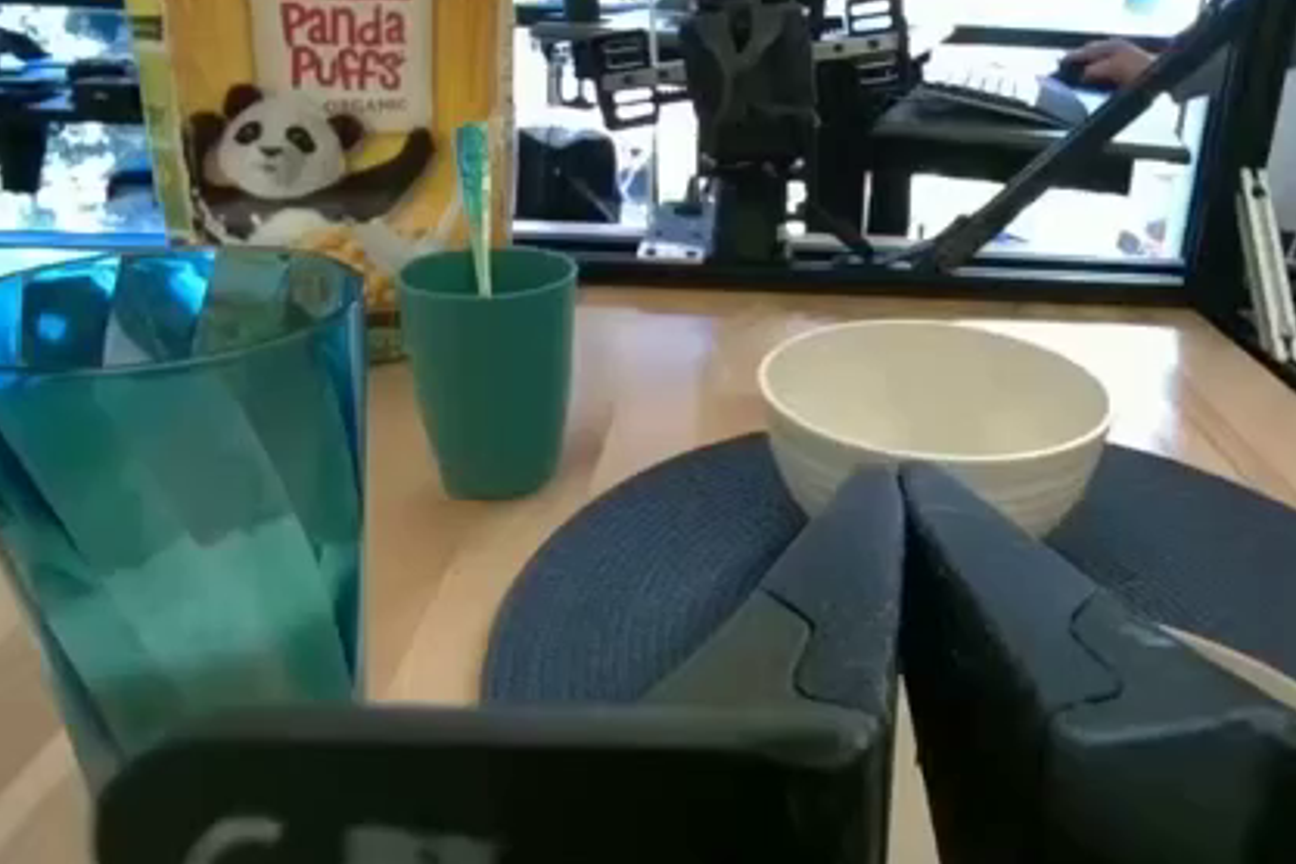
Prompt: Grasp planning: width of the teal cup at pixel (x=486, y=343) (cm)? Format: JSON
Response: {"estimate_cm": 6.6}

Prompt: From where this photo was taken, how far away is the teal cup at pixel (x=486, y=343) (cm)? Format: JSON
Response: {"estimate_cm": 42.2}

